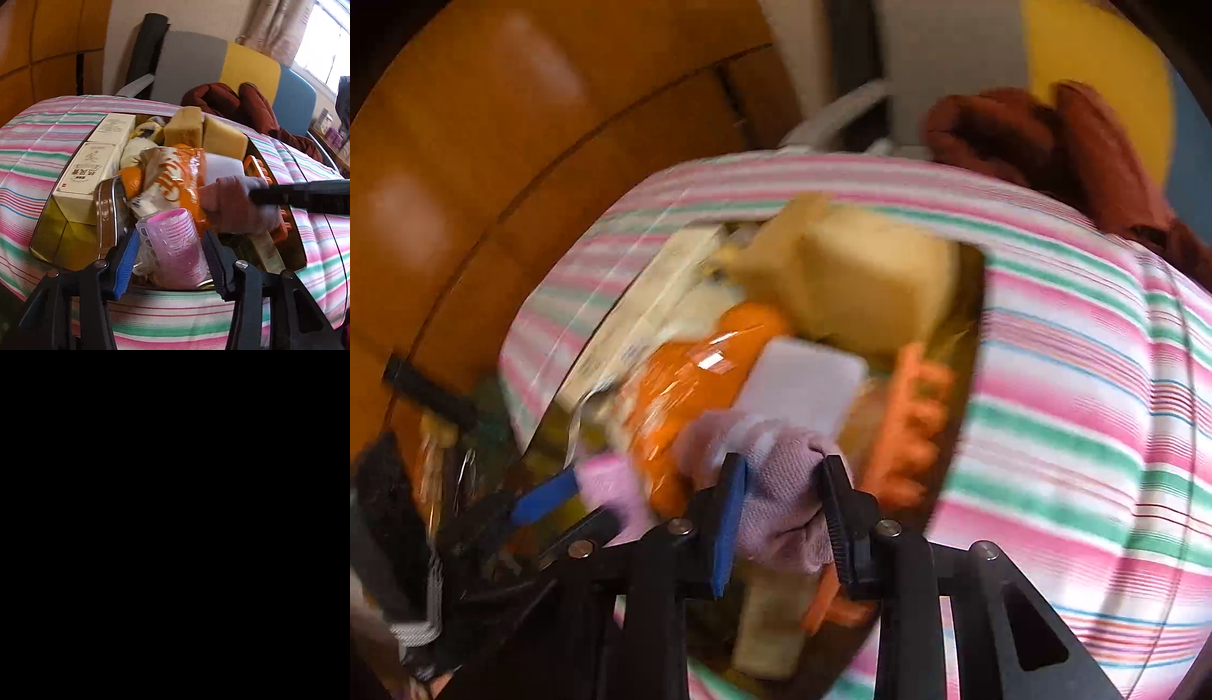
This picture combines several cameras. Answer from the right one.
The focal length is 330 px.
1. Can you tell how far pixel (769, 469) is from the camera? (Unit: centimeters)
11.0 centimeters.
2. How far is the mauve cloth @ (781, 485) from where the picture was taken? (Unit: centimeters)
10.9 centimeters.
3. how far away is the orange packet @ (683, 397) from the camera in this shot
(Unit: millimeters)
153 millimeters.
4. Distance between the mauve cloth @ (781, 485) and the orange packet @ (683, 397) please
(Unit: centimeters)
6.9 centimeters.
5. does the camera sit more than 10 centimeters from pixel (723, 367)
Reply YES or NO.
YES.
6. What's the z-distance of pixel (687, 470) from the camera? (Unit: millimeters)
135 millimeters.
